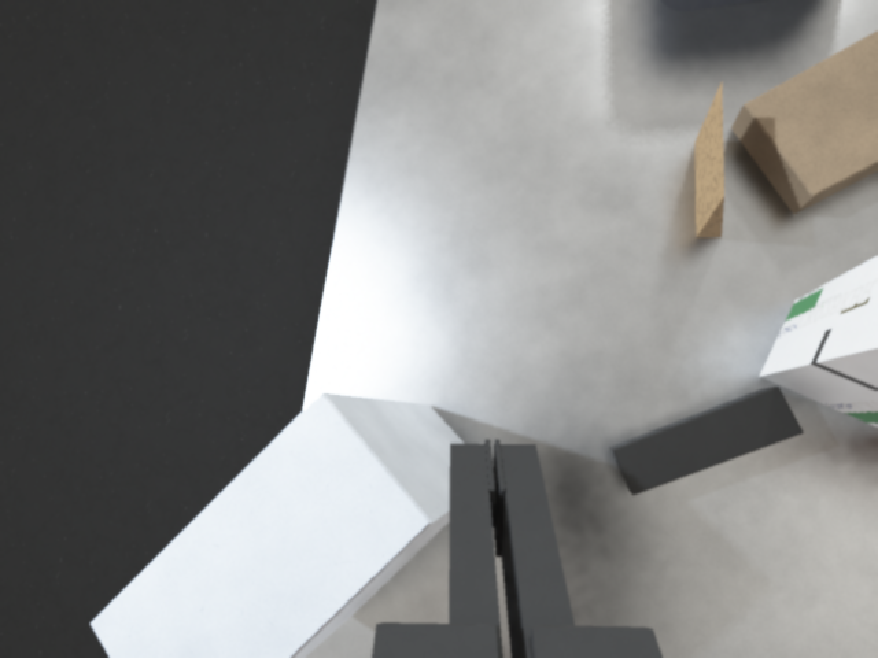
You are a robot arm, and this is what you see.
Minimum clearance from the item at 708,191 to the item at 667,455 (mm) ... 82
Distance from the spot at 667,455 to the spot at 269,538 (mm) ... 184
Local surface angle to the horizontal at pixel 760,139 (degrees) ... 89
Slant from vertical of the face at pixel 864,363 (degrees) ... 0
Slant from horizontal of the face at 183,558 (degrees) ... 0
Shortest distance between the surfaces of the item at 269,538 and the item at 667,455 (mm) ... 63
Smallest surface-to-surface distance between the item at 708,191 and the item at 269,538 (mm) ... 170
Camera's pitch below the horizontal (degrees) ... 74
